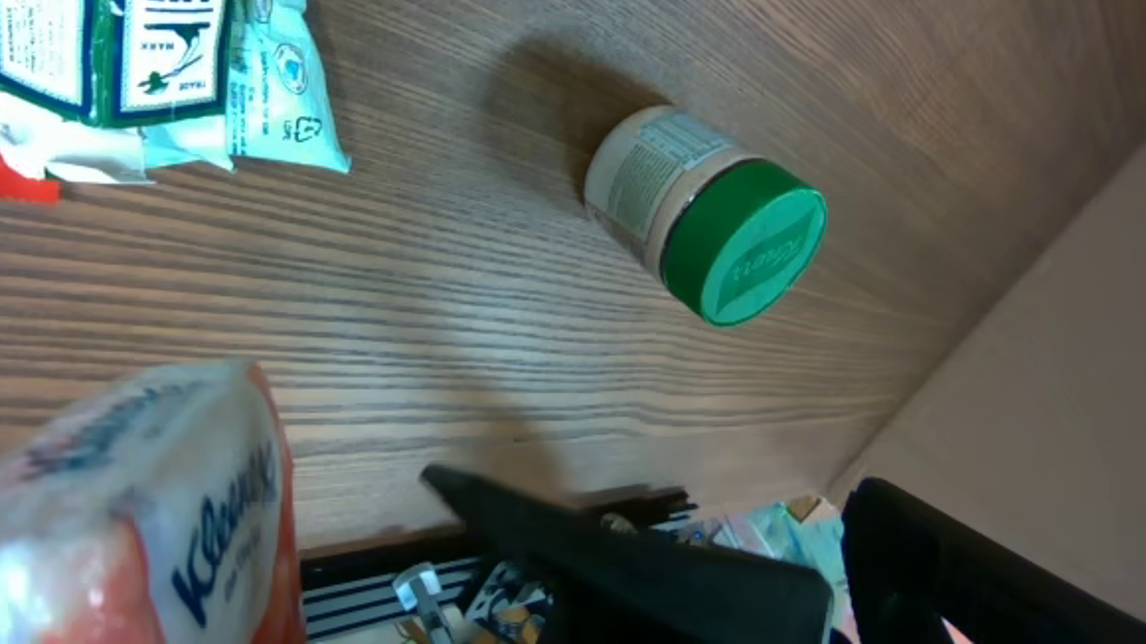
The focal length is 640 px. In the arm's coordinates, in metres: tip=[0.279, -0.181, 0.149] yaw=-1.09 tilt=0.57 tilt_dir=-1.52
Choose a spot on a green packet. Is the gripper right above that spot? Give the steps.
Green packet: at (107, 0)
Going straight down, the gripper lands at: (493, 493)
Gap right in the image ~ -0.029 m
Gap up in the image ~ 0.054 m
Image right, in the arm's axes = (cos(yaw), sin(yaw)) = (cos(-1.09), sin(-1.09)) = (0.462, -0.887)
Image up, in the arm's axes = (-sin(yaw), cos(yaw)) = (0.887, 0.462)
Move = gap right * image right + gap up * image up = -0.029 * (0.462, -0.887) + 0.054 * (0.887, 0.462) = (0.035, 0.051) m
Goal = tip + move = (0.279, -0.181) + (0.035, 0.051) = (0.314, -0.130) m
Distance to move = sqrt(0.035**2 + 0.051**2) = 0.062 m
Lined up (within 0.02 m)? 0.062 >= 0.02, so no
